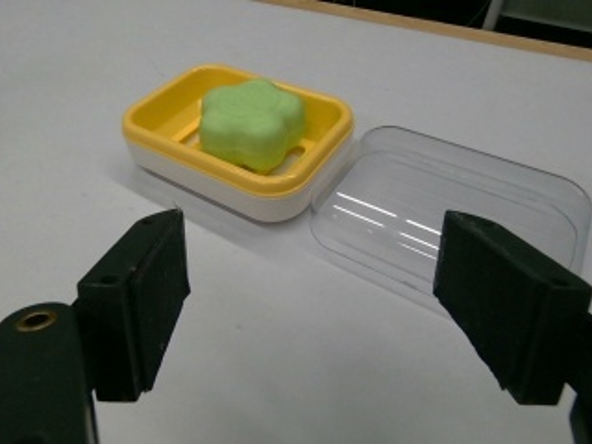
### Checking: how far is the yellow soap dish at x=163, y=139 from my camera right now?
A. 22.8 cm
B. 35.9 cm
A

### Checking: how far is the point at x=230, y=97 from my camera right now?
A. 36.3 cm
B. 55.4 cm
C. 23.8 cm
C

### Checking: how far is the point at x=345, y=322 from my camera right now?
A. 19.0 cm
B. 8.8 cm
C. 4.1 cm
A

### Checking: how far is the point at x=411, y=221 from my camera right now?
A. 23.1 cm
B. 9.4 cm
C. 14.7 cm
A

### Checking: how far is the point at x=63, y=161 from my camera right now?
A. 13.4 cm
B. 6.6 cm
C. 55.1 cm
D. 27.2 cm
D

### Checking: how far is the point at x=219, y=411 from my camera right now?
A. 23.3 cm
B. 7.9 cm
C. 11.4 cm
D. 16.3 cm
D

